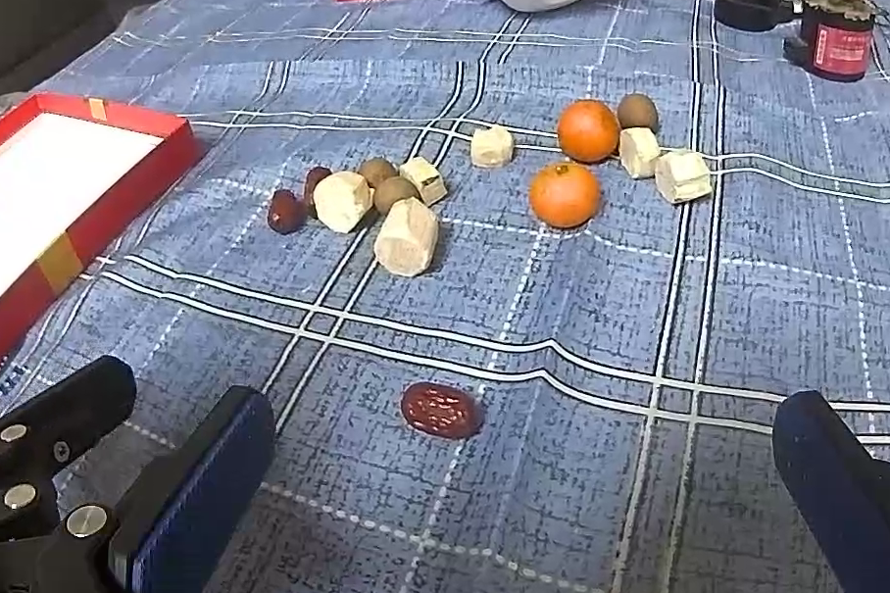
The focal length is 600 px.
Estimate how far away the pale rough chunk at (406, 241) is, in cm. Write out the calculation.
Physical size ≈ 3.4 cm
Edges: (394, 274), (421, 203)
Size in pixels = √((421 - 394)² + (274 - 203)²) = 76 px
Depth = focal length · physical size / size in pixels = 600 · 3.4 / 76 = 26.8 cm
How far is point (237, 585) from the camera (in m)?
0.161
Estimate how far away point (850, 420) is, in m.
0.196
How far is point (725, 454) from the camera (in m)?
0.194
